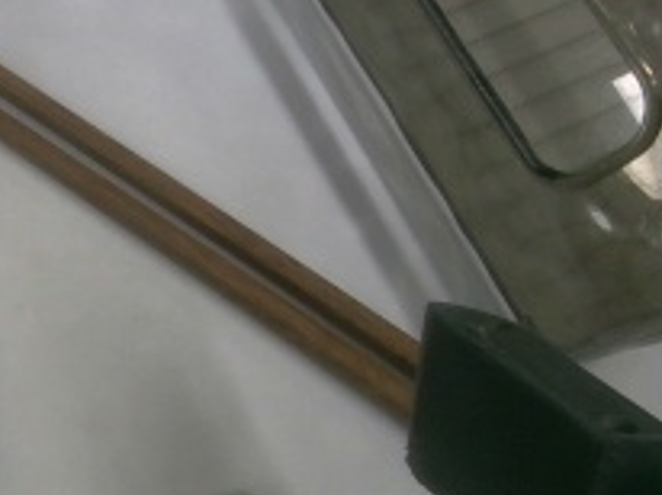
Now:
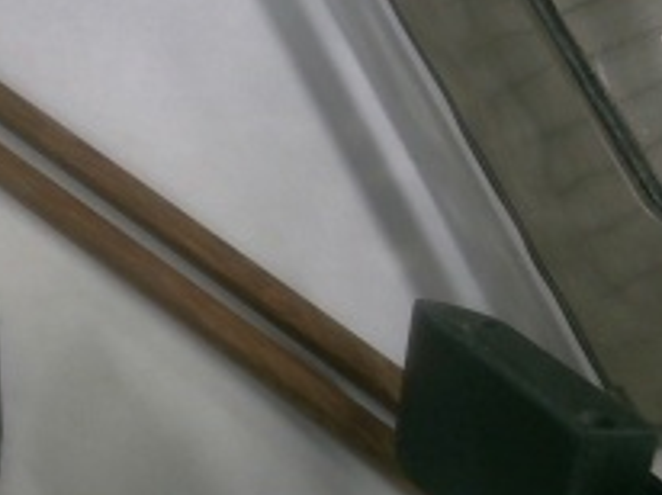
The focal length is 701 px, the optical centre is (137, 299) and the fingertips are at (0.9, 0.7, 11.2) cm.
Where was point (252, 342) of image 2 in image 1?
[249, 287]
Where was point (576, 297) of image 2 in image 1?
[493, 251]
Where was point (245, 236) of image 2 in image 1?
[240, 208]
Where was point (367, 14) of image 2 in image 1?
[326, 43]
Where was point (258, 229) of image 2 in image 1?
[249, 203]
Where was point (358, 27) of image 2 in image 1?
[318, 53]
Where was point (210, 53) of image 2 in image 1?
[207, 74]
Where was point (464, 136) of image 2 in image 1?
[401, 132]
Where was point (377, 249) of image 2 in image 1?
[341, 218]
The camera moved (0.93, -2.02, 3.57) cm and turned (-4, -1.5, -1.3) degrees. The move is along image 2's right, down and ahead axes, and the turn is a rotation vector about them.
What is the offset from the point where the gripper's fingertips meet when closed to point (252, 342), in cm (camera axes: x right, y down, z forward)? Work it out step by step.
Same point in image 1: (249, 287)
Lens distortion: small
Without the rotation = (249, 287) rotated by (4, 1.5, 1.3) degrees = (269, 241)
Disparity in y = 241 - 342 = -101 px
Pixels from centre = 241 - 299 = -58 px
Depth = (focal length * move down - pixels from centre * move ahead) / disparity = (701 * (-2.02) - (-58) * 3.57) / (-101) = (-1416.02 - (-207.06)) / (-101) = -1208.96 / (-101) = 12.0 cm
Right of the camera = (x - centre x) * depth / focal length = (252 - 137) * 12.0 / 701 = 2.0 cm
Down from the camera = (y - centre y) * depth / focal length = (342 - 299) * 12.0 / 701 = 0.7 cm
From the fingertips = (right, down, depth) - fingertips = (2.0, 0.7, 12.0) - (0.9, 0.7, 11.2) = (1.1, 0.0, 0.8) cm
Between the fingers? maybe
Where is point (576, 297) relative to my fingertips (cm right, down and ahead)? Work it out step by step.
Same point in image 1: (493, 251)
Lens distortion: small
Without the rotation = (493, 251) rotated by (4, 1.5, 1.3) degrees = (521, 209)
Disparity in y = 209 - 297 = -88 px
Pixels from centre = 209 - 299 = -90 px
Depth = (focal length * move down - pixels from centre * move ahead) / disparity = (701 * (-2.02) - (-90) * 3.57) / (-88) = (-1416.02 - (-321.3)) / (-88) = -1094.72 / (-88) = 12.4 cm
Right of the camera = (x - centre x) * depth / focal length = (576 - 137) * 12.4 / 701 = 7.8 cm
Down from the camera = (y - centre y) * depth / focal length = (297 - 299) * 12.4 / 701 = 0.0 cm
From the fingertips = (right, down, depth) - fingertips = (7.8, 0.0, 12.4) - (0.9, 0.7, 11.2) = (6.9, -0.7, 1.2) cm
Between the fingers? no
